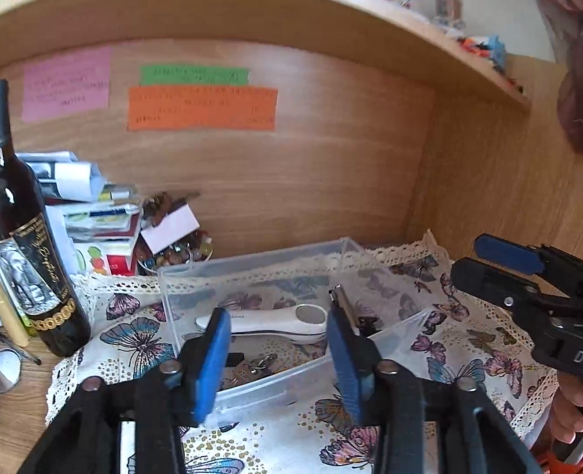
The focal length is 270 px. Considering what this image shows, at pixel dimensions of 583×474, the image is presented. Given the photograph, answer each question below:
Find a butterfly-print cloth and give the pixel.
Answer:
(279,447)

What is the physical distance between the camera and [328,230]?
510 mm

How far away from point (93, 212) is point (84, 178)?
0.05 meters

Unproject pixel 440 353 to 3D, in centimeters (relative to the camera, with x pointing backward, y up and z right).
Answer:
(-29.8, -15.1, 19.8)

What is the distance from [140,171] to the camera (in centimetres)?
33.4

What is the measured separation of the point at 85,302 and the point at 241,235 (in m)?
0.27

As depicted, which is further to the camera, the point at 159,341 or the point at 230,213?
the point at 230,213

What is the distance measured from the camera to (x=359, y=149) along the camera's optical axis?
44.6 centimetres

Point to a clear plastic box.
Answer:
(190, 279)

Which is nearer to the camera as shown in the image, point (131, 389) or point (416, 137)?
point (131, 389)

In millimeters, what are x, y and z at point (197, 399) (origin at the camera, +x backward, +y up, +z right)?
(-66, -48, -27)

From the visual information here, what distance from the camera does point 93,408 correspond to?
0.05 meters

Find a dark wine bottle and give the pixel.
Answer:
[22, 248]

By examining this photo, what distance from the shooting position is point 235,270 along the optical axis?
1.117 feet

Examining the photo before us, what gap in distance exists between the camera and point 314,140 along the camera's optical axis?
0.41 metres

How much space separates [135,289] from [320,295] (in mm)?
247

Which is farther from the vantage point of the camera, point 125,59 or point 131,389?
point 125,59

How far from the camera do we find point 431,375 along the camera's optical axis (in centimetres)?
26.6

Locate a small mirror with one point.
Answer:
(5, 369)

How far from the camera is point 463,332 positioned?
33.2cm

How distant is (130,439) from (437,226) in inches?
22.17
